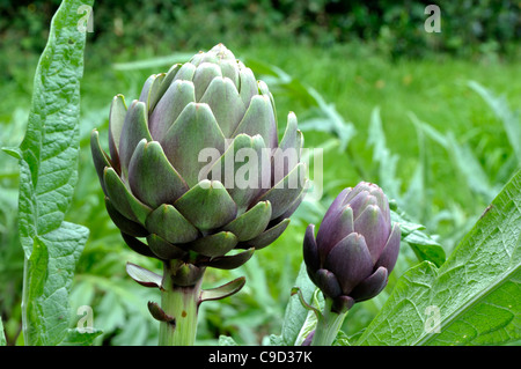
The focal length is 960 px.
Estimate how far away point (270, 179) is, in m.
0.45
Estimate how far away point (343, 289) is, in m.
0.48
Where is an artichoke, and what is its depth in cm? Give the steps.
Position in the image: (196, 162)
Edge pixels: (186, 285), (214, 46)
Span in pixels = √((214 - 186)² + (285 - 46)²) = 241 px
Physical span ≈ 11.0 cm
Depth = focal length · physical span / span in pixels = 960 · 11.0 / 241 = 43.8 cm
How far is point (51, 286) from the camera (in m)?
0.50
